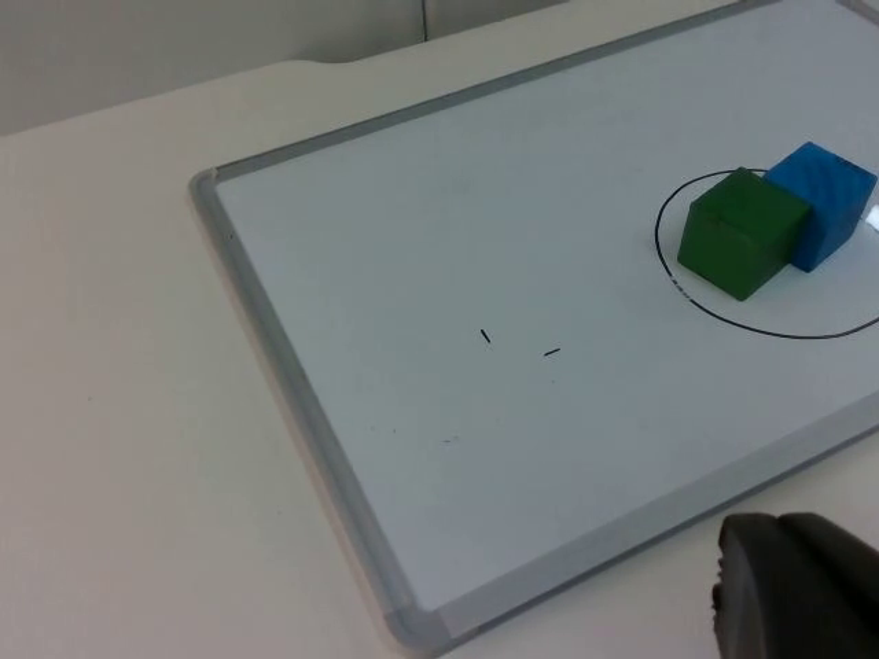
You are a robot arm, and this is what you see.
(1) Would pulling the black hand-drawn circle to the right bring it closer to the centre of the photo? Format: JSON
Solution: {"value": "no"}
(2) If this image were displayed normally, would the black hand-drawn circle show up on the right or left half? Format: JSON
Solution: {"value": "right"}
